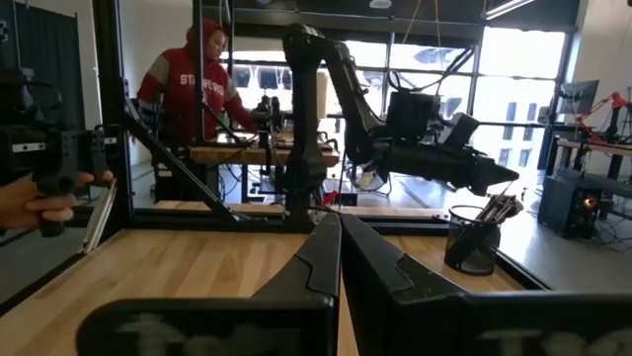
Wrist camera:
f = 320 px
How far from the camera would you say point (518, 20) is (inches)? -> Maybe 161.9 inches.
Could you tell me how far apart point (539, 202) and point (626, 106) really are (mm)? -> Somewhere around 1137 millimetres.
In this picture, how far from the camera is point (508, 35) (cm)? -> The depth is 409.9 centimetres.
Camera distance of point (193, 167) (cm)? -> Depth: 178.4 centimetres.
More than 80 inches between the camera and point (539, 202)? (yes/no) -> yes
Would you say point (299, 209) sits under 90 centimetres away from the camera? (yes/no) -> yes
